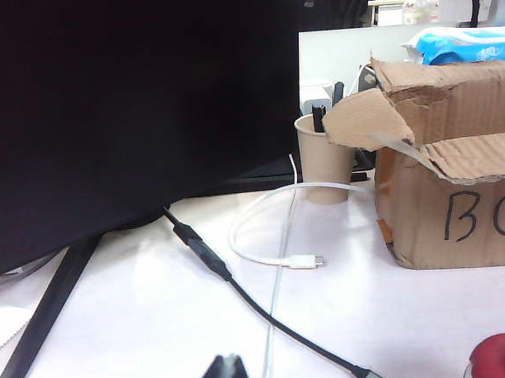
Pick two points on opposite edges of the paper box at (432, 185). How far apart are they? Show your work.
Real size: about 19.7 cm
Edge pixels: (432, 66), (432, 267)
Size in the image = 267 - 66 = 201 px
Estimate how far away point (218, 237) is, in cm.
42.6
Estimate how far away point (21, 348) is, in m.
0.298
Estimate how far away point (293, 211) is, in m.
0.465
